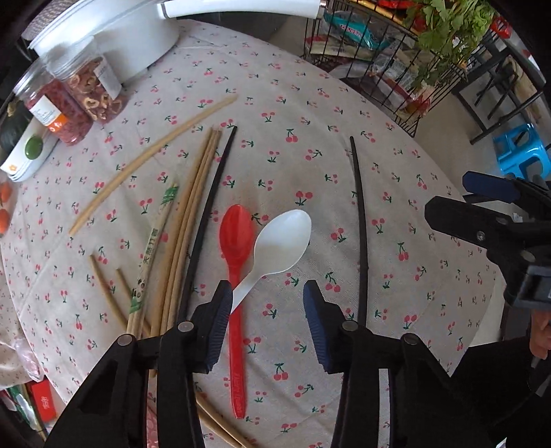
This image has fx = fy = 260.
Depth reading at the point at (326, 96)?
Around 0.21 m
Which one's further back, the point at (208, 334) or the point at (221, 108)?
The point at (221, 108)
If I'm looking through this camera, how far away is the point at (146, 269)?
Around 0.16 m
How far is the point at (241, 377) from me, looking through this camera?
Around 0.15 m
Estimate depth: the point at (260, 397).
Around 0.14 m
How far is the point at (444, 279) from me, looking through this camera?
Around 0.16 m
